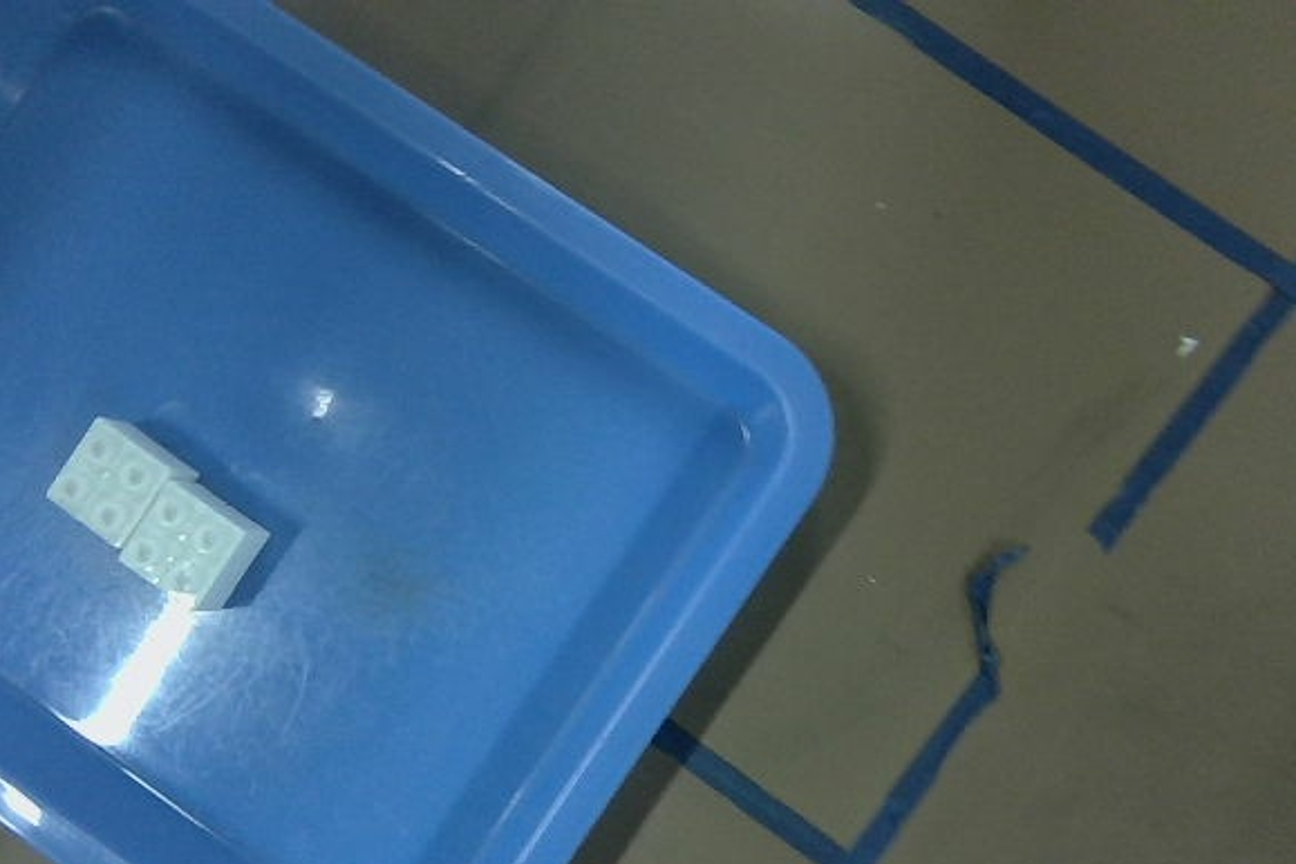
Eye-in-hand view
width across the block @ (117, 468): 1.2 in.
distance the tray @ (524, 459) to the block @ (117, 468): 5.3 in.
